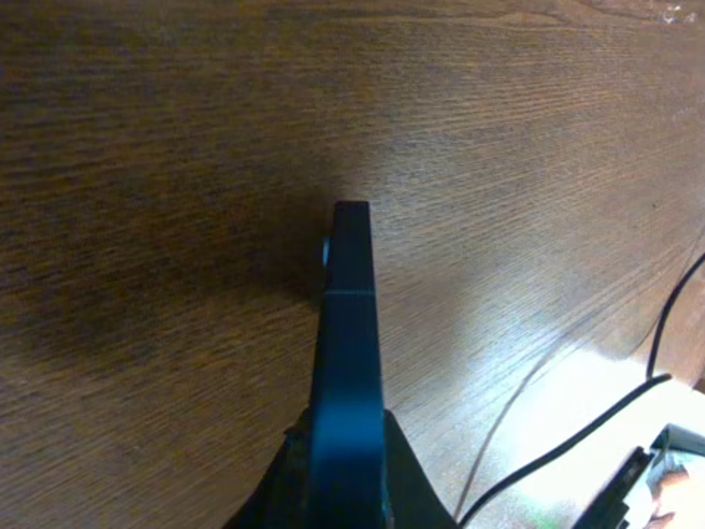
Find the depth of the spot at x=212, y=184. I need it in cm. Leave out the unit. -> 9.2
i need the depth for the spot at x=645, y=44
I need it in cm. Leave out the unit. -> 19.3
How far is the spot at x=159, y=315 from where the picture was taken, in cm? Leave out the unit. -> 9.4
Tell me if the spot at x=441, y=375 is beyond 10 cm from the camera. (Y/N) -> Y
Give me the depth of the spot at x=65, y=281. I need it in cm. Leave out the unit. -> 8.1
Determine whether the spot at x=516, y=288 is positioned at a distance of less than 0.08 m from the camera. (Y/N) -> N
